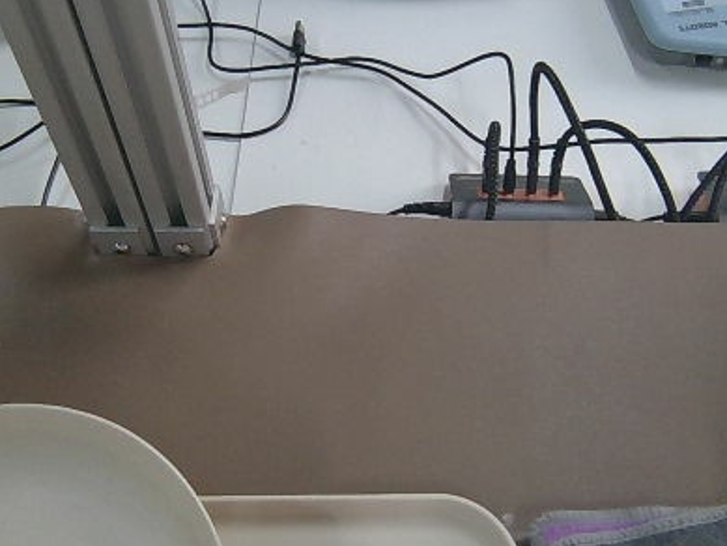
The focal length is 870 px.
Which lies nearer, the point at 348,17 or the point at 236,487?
the point at 236,487

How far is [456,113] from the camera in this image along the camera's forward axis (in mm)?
665

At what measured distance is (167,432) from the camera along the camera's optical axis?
16.09 inches

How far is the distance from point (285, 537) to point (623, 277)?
218 millimetres

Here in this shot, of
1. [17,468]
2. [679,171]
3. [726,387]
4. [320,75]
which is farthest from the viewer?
[320,75]

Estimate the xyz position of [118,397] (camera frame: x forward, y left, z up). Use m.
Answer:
(0.419, 0.118, -0.060)

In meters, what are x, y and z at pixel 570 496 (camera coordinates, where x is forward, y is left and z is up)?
(0.390, -0.093, -0.101)

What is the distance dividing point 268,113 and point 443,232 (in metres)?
0.251

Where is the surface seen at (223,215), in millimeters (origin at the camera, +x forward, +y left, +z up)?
(467, 75, 31)

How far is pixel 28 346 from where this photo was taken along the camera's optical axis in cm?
43.6

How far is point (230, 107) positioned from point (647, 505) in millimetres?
433

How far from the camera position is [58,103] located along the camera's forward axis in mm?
372

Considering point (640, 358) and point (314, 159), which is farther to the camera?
point (314, 159)

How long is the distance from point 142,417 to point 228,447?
0.045m

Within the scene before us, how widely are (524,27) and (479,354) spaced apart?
382mm

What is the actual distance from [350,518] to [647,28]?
473 millimetres

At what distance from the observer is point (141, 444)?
0.360 meters

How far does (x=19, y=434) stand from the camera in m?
0.374

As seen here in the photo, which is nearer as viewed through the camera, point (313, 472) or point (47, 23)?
point (47, 23)

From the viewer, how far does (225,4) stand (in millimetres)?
738

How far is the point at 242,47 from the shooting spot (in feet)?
2.325

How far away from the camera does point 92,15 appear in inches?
13.17

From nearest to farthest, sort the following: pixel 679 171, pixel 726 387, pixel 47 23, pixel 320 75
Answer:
pixel 47 23 < pixel 726 387 < pixel 679 171 < pixel 320 75
